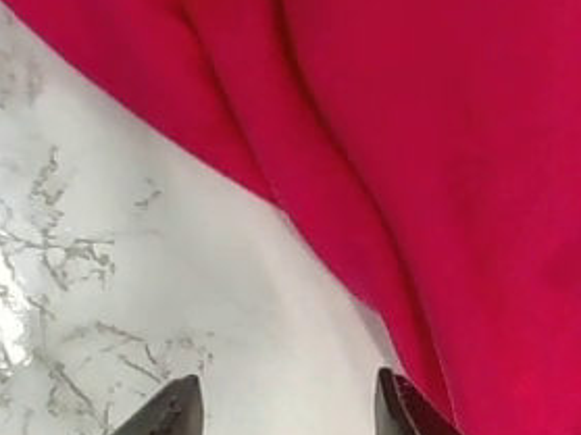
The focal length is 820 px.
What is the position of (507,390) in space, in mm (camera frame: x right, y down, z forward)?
(52, 42, 193)

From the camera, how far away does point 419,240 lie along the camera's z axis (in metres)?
0.182

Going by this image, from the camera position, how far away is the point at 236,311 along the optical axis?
0.189 meters

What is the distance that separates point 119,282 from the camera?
0.183 m

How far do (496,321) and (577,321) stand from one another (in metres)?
0.022

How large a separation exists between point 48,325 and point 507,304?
10.6 centimetres

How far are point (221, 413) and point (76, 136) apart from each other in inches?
2.84

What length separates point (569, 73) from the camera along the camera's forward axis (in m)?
0.191

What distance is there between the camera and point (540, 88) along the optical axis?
0.190 m

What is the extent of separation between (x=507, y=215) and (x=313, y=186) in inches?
1.85

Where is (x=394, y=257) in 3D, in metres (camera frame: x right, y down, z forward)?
(0.023, 0.009, 0.184)

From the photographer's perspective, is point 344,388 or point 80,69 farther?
point 344,388

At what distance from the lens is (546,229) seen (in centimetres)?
19.4

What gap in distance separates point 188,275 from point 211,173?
0.078 ft

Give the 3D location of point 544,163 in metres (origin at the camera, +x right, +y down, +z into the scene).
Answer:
(0.059, -0.012, 0.192)

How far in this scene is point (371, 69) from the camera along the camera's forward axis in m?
0.181

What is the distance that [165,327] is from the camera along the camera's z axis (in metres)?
0.187

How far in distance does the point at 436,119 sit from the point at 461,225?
2.4 centimetres

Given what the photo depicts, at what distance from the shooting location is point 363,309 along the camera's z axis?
0.194 meters

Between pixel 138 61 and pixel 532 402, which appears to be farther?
pixel 532 402
